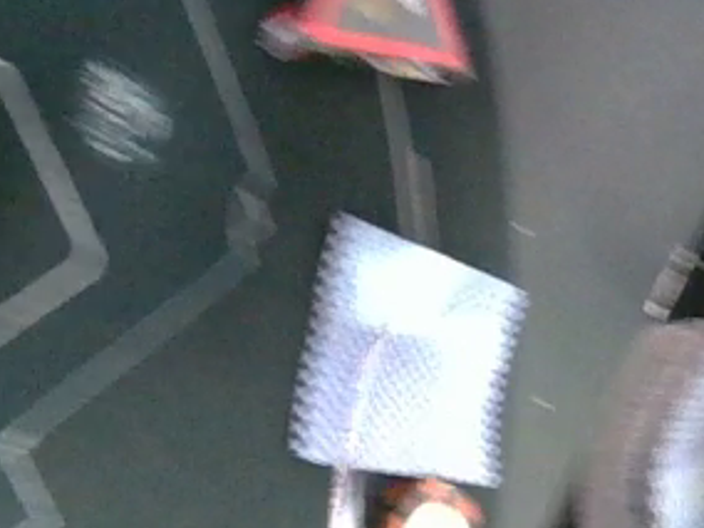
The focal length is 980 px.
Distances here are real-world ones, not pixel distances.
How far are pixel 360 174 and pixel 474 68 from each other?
0.205 feet

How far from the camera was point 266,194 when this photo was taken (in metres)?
0.231

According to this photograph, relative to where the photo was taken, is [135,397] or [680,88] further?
[680,88]

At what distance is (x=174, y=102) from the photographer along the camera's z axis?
0.687 ft

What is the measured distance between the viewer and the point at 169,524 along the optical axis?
0.688 feet

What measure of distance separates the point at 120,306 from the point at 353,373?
74 millimetres

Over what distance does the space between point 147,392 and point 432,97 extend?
124 mm

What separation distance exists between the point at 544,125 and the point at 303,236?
0.404 ft

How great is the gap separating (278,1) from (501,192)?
0.106 m

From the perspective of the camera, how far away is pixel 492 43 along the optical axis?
0.303 meters

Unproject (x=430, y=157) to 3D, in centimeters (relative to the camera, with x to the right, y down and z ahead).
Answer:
(2.2, -3.0, 27.8)

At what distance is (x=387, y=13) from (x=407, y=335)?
0.280ft

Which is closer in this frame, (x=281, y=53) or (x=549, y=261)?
(x=281, y=53)

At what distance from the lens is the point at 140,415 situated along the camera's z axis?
20.3cm

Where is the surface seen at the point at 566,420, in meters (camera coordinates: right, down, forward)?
(0.076, 0.055, 0.345)

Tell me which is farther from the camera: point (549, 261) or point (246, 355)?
point (549, 261)

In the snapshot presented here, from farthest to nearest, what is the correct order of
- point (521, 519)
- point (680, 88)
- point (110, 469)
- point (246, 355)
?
point (680, 88) > point (521, 519) > point (246, 355) > point (110, 469)

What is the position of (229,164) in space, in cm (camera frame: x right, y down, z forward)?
(-2.8, -2.2, 22.2)

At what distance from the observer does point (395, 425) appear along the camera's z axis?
26.3cm

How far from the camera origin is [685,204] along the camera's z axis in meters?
0.420

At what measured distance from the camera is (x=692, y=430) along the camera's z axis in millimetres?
164

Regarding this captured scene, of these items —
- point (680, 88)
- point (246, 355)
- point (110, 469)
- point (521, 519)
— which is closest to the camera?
point (110, 469)

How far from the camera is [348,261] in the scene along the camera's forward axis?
250mm
